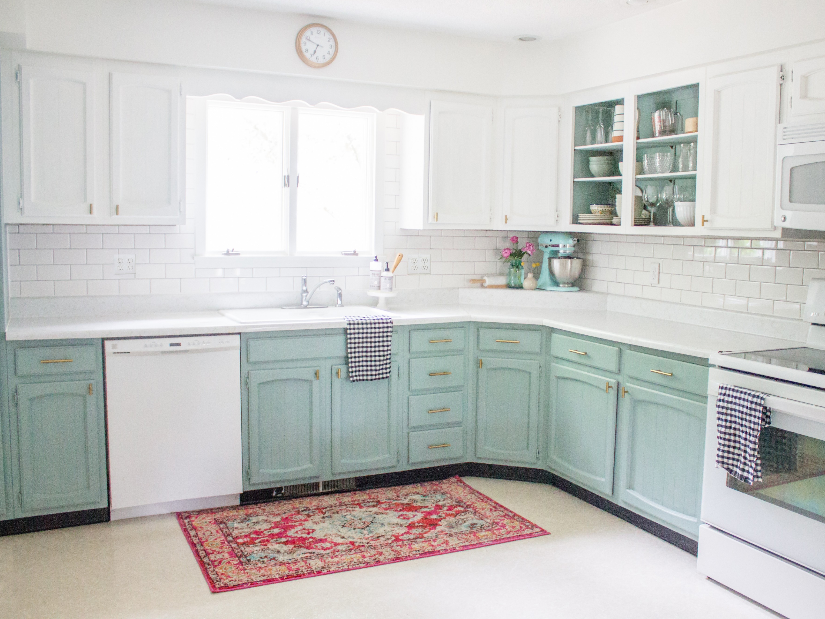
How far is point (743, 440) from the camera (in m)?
2.836
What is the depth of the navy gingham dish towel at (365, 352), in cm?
392.6
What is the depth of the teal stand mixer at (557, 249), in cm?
465.6
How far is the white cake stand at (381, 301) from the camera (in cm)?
440.6
